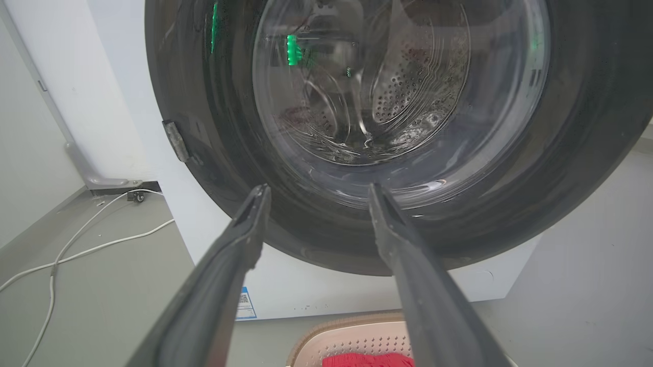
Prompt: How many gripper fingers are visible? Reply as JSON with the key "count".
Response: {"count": 2}

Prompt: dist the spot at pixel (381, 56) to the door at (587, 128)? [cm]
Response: 25.0

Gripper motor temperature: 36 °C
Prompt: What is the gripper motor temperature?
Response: 36 °C

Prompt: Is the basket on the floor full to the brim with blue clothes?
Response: No, the only cloth that shows in it is red.

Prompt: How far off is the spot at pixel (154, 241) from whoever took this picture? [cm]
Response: 80.0

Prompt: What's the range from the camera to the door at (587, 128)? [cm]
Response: 27.0

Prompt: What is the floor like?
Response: It is a plain, smooth grey floor.

